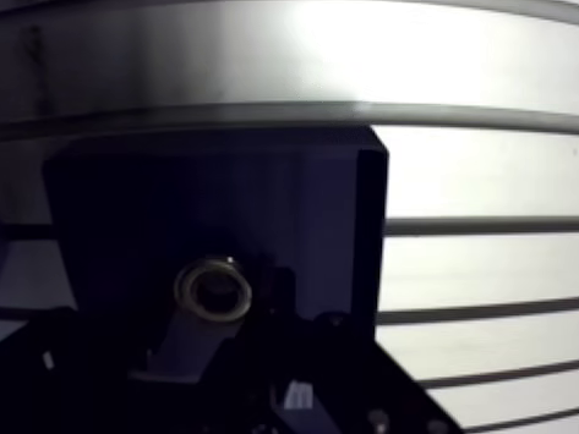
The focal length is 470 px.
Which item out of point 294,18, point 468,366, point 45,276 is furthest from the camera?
point 468,366

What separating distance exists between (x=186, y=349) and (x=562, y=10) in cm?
22.9

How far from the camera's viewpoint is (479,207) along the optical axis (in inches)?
7.74

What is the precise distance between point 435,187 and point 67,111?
15.8 cm

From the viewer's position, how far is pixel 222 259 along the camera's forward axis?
173 millimetres

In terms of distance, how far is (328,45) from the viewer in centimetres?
16.8

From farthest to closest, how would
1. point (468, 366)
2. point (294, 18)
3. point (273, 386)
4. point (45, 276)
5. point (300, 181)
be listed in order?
point (468, 366)
point (45, 276)
point (300, 181)
point (294, 18)
point (273, 386)

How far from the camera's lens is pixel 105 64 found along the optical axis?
0.554 ft

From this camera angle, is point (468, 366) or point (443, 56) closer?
point (443, 56)

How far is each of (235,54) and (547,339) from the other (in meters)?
0.223

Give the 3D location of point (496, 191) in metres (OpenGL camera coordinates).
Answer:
(0.091, 0.012, -0.194)

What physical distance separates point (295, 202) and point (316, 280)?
0.126 ft

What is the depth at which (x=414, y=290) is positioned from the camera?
0.215 metres

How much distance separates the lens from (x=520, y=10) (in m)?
0.165

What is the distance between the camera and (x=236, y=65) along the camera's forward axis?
0.171 metres

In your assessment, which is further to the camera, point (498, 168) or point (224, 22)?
point (498, 168)

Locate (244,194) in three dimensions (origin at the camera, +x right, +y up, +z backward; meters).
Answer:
(-0.018, 0.009, -0.188)

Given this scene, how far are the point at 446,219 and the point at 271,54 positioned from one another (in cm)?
10.6

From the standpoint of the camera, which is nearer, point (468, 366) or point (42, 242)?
point (42, 242)

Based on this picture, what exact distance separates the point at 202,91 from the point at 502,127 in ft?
0.415

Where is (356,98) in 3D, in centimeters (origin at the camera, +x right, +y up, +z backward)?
(2.6, 4.6, -17.7)

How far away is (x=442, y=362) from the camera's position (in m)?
0.237

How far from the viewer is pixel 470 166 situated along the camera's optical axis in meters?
0.189
